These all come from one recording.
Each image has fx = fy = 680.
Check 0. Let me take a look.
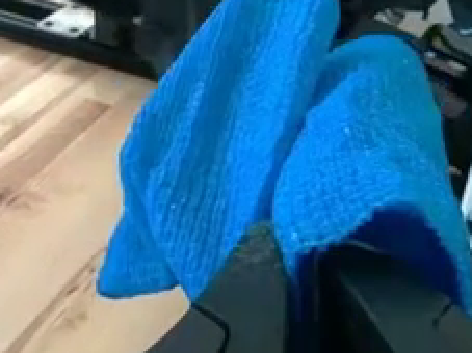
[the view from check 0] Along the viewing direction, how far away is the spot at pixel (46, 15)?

That's 74.3 cm.

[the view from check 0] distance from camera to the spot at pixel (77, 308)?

I'd estimate 44.1 cm.

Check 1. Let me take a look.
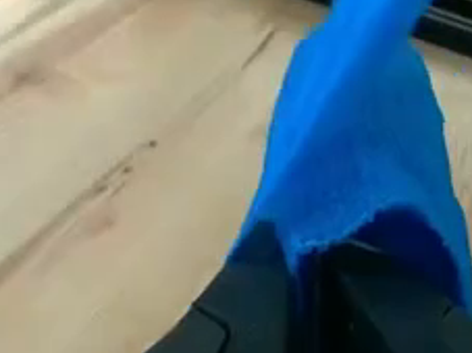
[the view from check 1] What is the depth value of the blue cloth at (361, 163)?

9.8 cm or so.

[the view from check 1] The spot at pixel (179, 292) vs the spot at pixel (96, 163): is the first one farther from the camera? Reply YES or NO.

NO

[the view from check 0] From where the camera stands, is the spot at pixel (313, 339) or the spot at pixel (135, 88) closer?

the spot at pixel (313, 339)

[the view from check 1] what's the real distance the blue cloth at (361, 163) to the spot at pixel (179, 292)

My estimate is 23.6 cm.

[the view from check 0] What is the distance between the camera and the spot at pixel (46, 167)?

Maybe 55.3 cm.

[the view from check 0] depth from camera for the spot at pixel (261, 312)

About 7.4 cm.

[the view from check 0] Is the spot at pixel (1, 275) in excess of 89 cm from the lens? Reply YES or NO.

NO

